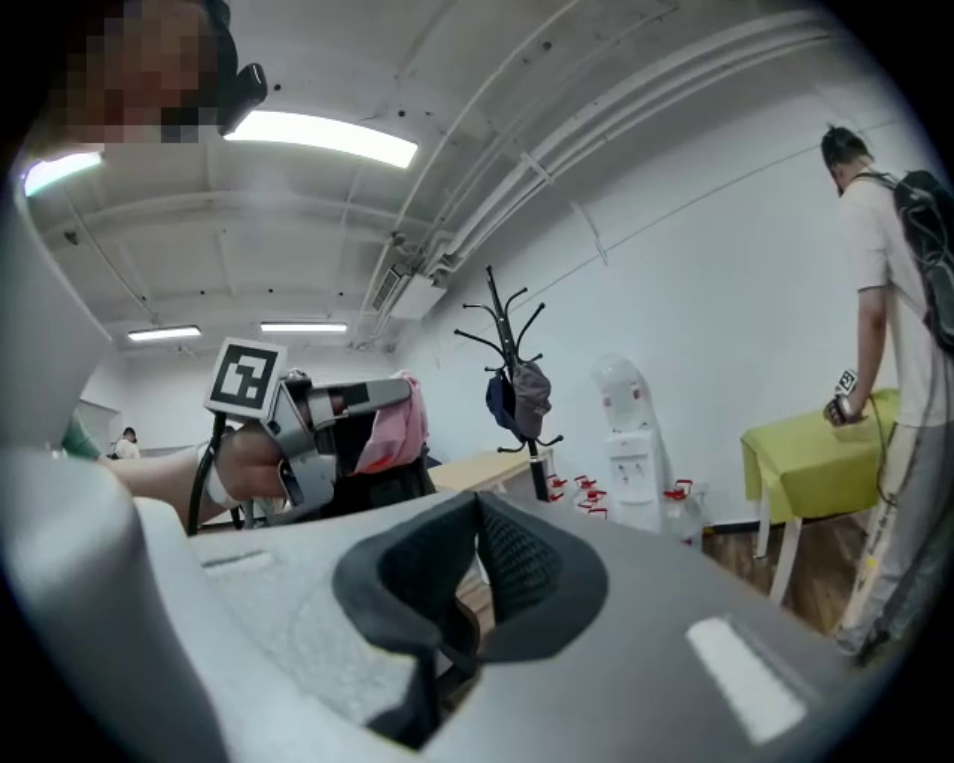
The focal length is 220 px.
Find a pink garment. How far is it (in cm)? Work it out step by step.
Location: (398, 435)
Endpoints: (384, 470), (418, 382)
Span in pixels = sqrt((418 - 384)^2 + (470 - 382)^2) = 94 px
True span ≈ 10.6 cm
Depth = focal length * true span / span in pixels = 220 * 10.6 / 94 = 24.8 cm
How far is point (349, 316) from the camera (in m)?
3.476
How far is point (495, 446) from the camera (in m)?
2.572
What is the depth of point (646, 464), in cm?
111.9
